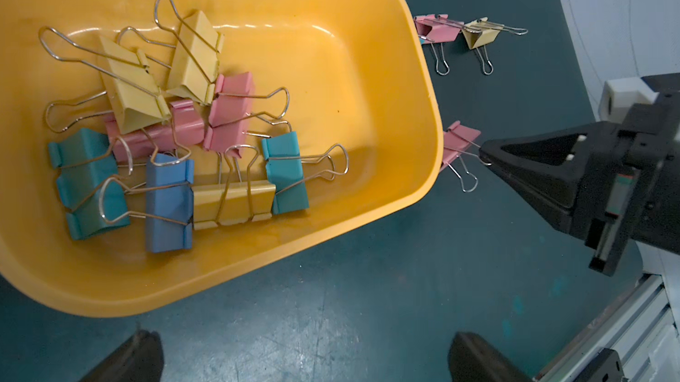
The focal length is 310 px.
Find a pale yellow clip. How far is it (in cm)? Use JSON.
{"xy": [141, 109], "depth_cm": 16.4}
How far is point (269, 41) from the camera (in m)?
0.236
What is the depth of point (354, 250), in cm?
24.6
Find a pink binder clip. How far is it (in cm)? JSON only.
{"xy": [453, 137], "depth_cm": 28.2}
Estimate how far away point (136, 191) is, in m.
0.167
